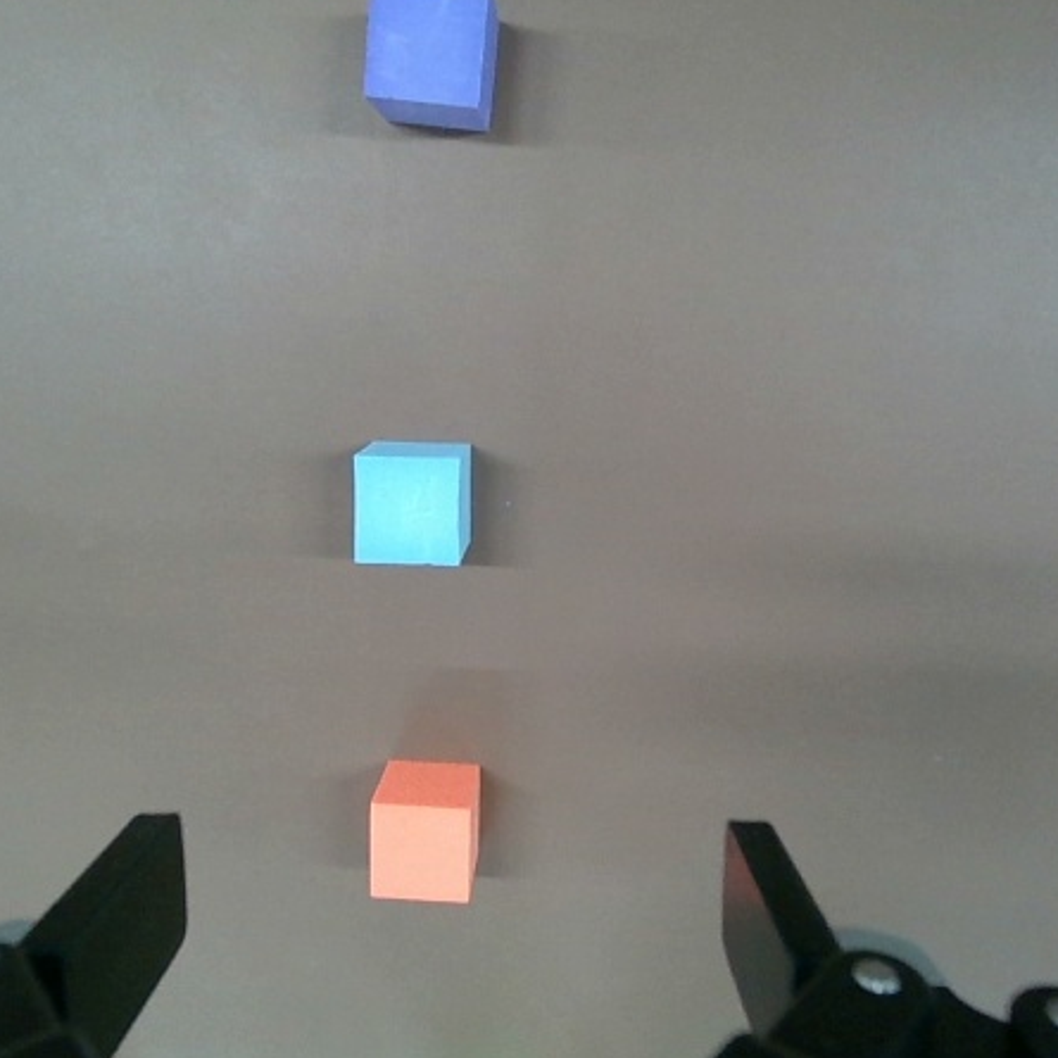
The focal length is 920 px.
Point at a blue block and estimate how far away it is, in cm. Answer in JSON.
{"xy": [412, 507], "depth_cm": 49.4}
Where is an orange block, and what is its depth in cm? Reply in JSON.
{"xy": [426, 830], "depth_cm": 54.9}
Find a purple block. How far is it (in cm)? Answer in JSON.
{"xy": [433, 51], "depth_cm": 46.2}
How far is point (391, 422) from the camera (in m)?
0.56
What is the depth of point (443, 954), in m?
0.63
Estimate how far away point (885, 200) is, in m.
0.53
